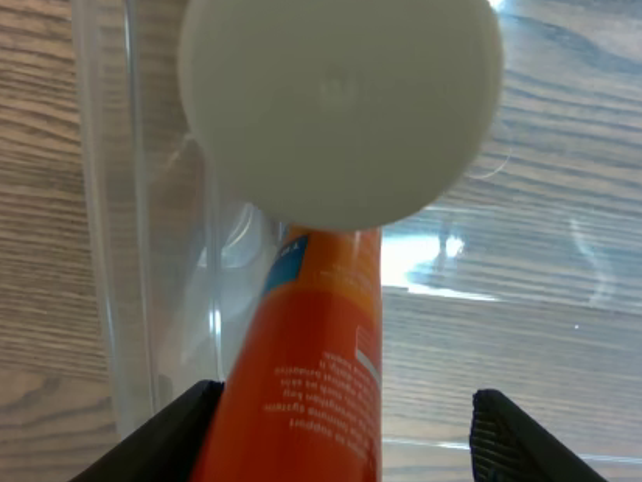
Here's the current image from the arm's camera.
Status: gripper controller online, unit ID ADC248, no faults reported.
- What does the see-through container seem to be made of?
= It seems to be made of clear plastic.
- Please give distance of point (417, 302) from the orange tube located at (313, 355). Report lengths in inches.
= 4.3
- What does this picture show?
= An orange-red tube with printed text and a round off-white end sits between two dark gripper fingers, over a clear container on a wood-grain surface.
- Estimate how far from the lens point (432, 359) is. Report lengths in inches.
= 7.7
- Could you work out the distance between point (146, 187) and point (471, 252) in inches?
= 4.5
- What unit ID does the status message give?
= ADC248
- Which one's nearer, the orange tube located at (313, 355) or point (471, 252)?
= orange tube located at (313, 355)
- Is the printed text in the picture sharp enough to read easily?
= No, it's rather blurry.
